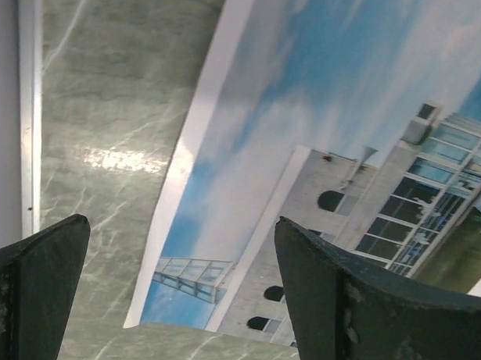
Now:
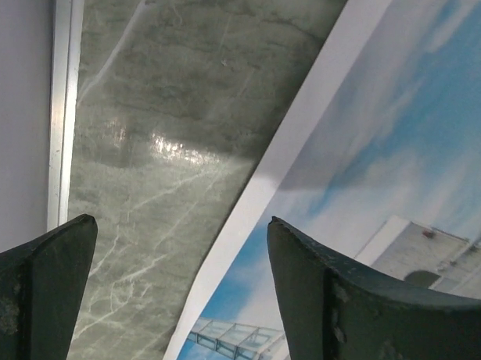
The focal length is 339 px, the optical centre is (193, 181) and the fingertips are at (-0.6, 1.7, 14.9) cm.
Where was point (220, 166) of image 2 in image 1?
[160, 116]
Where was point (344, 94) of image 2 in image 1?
[242, 49]
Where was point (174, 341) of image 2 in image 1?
[140, 284]
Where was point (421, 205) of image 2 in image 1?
[317, 133]
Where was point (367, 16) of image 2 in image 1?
out of view
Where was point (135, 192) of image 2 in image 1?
[95, 145]
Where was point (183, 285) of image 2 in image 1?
[144, 229]
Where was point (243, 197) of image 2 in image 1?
[181, 141]
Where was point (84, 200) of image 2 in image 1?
[53, 157]
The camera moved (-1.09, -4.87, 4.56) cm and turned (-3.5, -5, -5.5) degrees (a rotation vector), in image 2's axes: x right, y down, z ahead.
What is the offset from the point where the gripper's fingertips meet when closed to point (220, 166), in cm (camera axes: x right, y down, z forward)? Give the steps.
Same point in image 1: (160, 116)
Lens distortion: small
Corrected for the turn = (160, 116) rotated by (3.5, 5, 5.5) degrees = (197, 93)
Shift in y = 93 − 166 = -73 px
Pixels from centre = 93 − 181 = -88 px
Depth = (focal length × move down − pixels from centre × move ahead) ÷ shift = (339 × (-4.87) − (-88) × 4.56) ÷ (-73) = (-1650.93 − (-401.28)) ÷ (-73) = -1249.65 ÷ (-73) = 17.1 cm
Right of the camera = (x − centre x) × depth ÷ focal length = (220 − 193) × 17.1 ÷ 339 = 1.4 cm
Down from the camera = (y − centre y) × depth ÷ focal length = (166 − 181) × 17.1 ÷ 339 = -0.8 cm
From the fingertips = (right, down, depth) − fingertips = (1.4, -0.8, 17.1) − (-0.6, 1.7, 14.9) = (2.0, -2.5, 2.2) cm
Would closing now pinch that exact spot? no
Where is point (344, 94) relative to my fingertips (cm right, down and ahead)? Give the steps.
Same point in image 1: (242, 49)
Lens distortion: small
Corrected for the turn = (242, 49) rotated by (3.5, 5, 5.5) degrees = (288, 29)
Shift in y = 29 − 94 = -65 px
Pixels from centre = 29 − 181 = -152 px
Depth = (focal length × move down − pixels from centre × move ahead) ÷ shift = (339 × (-4.87) − (-152) × 4.56) ÷ (-65) = (-1650.93 − (-693.12)) ÷ (-65) = -957.81 ÷ (-65) = 14.7 cm
Right of the camera = (x − centre x) × depth ÷ focal length = (344 − 193) × 14.7 ÷ 339 = 6.5 cm
Down from the camera = (y − centre y) × depth ÷ focal length = (94 − 181) × 14.7 ÷ 339 = -3.8 cm
From the fingertips = (right, down, depth) − fingertips = (6.5, -3.8, 14.7) − (-0.6, 1.7, 14.9) = (7.1, -5.5, -0.2) cm
Would closing now pinch that exact spot? no
